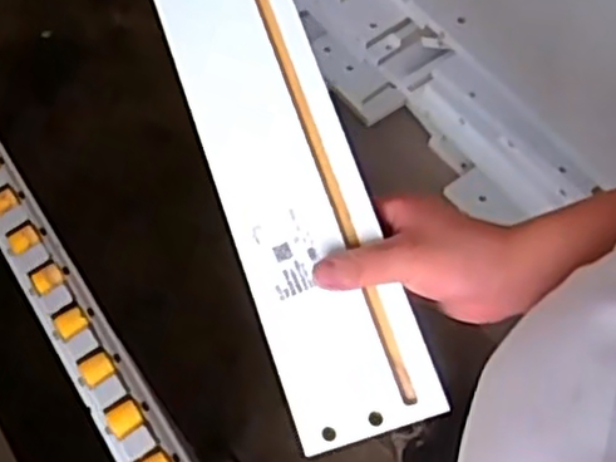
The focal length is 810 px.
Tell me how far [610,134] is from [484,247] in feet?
2.462

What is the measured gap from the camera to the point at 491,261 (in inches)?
21.45

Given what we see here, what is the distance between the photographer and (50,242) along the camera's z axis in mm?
757

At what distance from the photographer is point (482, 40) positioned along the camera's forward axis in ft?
3.742

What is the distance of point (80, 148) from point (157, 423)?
116.1cm

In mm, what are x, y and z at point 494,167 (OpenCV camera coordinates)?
(257, -92, 1160)

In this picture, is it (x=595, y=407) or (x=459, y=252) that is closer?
(x=595, y=407)

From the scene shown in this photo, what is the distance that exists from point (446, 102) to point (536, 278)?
25.70 inches

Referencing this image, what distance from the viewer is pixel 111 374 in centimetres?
68.6

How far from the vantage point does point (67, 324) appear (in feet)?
2.325

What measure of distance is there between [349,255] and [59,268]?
31.1 centimetres

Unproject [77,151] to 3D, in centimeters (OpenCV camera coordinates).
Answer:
(-50.1, -17.3, 171.6)

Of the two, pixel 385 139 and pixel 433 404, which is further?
pixel 385 139

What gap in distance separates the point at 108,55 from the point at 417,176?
91.4 centimetres

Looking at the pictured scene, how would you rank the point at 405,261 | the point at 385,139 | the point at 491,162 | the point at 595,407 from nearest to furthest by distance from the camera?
the point at 595,407 < the point at 405,261 < the point at 491,162 < the point at 385,139

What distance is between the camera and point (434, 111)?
1.187 meters

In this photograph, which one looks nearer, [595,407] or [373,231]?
[595,407]

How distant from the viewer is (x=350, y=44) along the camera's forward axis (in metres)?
1.362

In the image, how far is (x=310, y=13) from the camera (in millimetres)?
1386

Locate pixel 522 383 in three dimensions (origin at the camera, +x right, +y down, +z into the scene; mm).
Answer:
(98, 69, 398)

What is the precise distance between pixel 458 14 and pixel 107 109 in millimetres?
954

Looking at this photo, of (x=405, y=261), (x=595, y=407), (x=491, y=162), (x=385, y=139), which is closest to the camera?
(x=595, y=407)

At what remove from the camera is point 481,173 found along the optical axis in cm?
119.3
